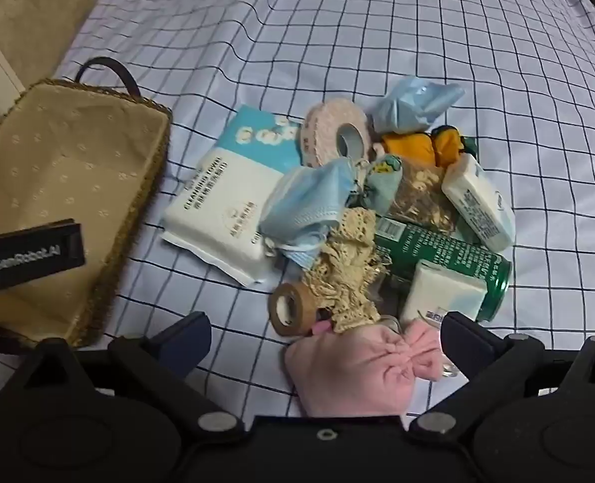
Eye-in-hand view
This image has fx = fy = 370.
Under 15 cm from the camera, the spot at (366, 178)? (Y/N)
N
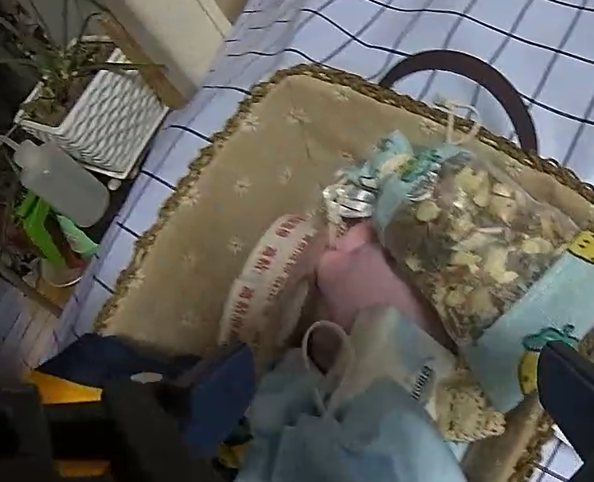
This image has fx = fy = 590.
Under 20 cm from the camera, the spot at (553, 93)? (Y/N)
N
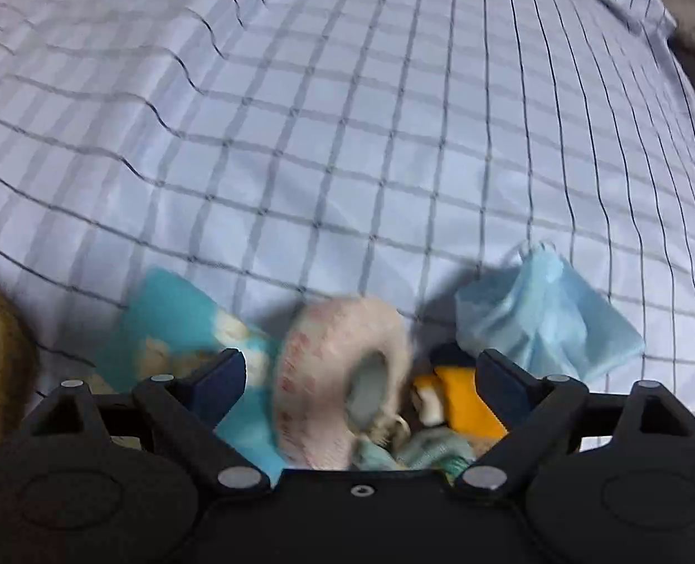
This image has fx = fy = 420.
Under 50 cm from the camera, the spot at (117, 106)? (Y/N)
Y
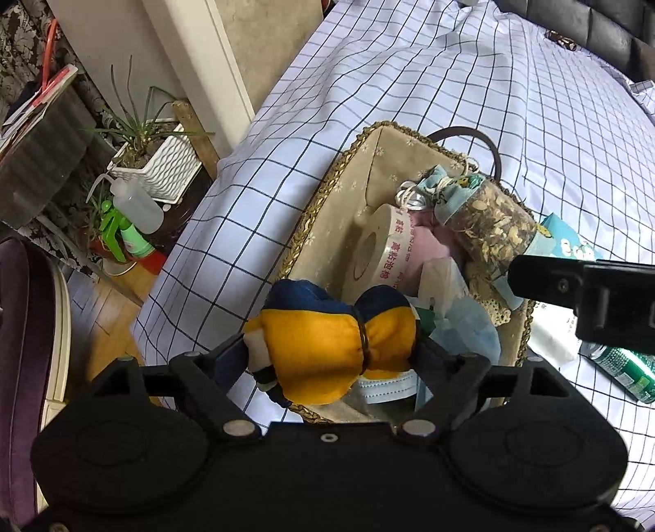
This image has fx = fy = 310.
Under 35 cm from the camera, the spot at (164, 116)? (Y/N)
N
